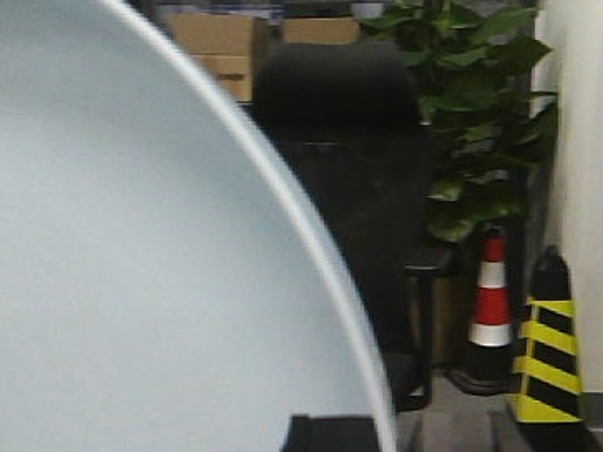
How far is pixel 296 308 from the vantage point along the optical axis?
0.129 meters

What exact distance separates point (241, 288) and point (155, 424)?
28mm

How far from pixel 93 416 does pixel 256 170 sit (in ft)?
0.179

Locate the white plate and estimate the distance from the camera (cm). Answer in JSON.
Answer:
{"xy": [62, 341], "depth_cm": 14.6}

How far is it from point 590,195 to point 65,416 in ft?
7.732

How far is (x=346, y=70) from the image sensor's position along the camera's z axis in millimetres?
1722

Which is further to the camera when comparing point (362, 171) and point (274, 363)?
point (362, 171)

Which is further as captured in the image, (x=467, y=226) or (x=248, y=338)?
(x=467, y=226)

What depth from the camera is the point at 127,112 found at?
136 mm

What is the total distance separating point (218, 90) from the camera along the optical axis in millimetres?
119

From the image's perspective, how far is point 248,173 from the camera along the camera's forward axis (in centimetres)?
12.7

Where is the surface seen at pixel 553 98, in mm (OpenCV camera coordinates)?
(826, -418, 2637)

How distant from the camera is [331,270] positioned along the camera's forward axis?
4.28 inches

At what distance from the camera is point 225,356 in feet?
0.444

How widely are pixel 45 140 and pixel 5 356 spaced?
0.039m

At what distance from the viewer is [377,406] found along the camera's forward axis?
0.107m

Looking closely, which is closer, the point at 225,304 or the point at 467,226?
the point at 225,304

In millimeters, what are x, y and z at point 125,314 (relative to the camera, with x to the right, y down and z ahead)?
(-29, 15, 141)
